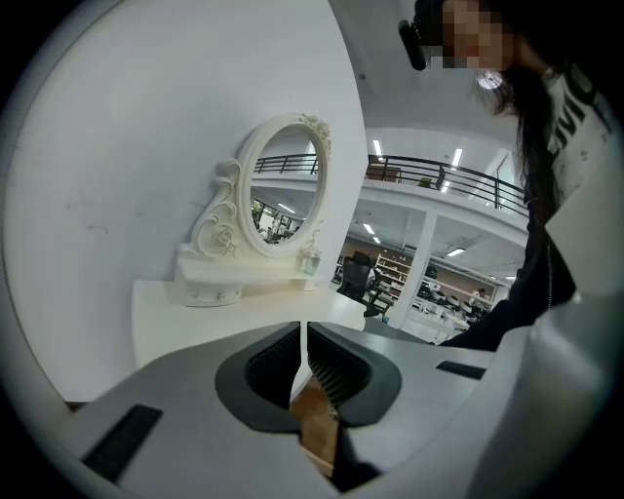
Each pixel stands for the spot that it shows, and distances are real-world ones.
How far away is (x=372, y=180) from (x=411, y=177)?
1074mm

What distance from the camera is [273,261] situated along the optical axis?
2.188 feet

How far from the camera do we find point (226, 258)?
464mm

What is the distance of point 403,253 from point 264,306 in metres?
5.072

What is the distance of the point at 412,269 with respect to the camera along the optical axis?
7.791 feet

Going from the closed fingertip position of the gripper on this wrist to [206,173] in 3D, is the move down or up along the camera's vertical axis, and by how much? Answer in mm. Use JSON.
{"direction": "up", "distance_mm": 285}

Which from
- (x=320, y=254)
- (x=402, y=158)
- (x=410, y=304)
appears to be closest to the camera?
(x=320, y=254)

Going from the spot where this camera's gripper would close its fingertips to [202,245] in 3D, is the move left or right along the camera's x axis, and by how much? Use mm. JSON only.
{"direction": "left", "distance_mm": 331}

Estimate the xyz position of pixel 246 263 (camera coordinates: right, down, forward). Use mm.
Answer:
(-245, 56, 539)

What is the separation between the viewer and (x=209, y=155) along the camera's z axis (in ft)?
1.160

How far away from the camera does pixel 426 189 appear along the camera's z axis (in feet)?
7.746

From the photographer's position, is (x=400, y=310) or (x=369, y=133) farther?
(x=369, y=133)

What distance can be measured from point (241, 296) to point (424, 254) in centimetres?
295.6

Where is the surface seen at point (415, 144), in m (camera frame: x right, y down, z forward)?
(3.033, -2.999, 3.143)

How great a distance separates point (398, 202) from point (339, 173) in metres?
2.434

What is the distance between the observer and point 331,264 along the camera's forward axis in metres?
1.279

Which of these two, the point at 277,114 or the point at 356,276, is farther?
the point at 356,276

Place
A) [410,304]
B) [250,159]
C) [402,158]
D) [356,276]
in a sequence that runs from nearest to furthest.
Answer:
[250,159] → [356,276] → [410,304] → [402,158]

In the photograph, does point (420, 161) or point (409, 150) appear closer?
point (420, 161)

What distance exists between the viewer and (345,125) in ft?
2.628

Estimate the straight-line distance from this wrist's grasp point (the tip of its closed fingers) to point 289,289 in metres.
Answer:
0.627

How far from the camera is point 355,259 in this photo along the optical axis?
86.04 inches

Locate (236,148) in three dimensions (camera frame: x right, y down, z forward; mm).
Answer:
(-244, -335, 403)

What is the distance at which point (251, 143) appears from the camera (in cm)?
39.8

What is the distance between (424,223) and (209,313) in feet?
10.589

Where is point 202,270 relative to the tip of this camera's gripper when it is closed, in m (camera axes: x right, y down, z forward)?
(-0.301, 0.005, 0.238)

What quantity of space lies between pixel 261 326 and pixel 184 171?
19.59 inches
